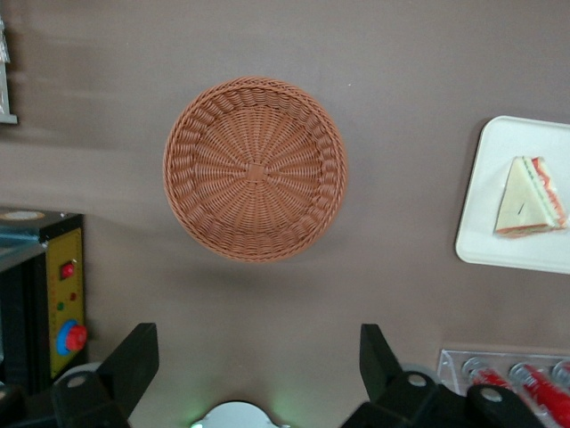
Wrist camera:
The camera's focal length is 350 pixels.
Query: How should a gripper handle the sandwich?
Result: It should grip the sandwich gently so that the soft bread and filling aren't squashed.
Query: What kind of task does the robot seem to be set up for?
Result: It seems to be set up for a food-handling task, perhaps moving the sandwich between the plate and the basket.
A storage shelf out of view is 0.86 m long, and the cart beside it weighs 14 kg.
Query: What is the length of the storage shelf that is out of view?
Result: The storage shelf is 0.86 m long.
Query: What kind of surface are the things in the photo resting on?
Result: They are resting on a plain, smooth, grey-brown surface like a tabletop.
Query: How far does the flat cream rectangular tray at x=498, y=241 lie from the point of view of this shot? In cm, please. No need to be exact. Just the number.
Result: 64
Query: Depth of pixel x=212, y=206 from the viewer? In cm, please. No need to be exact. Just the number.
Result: 60
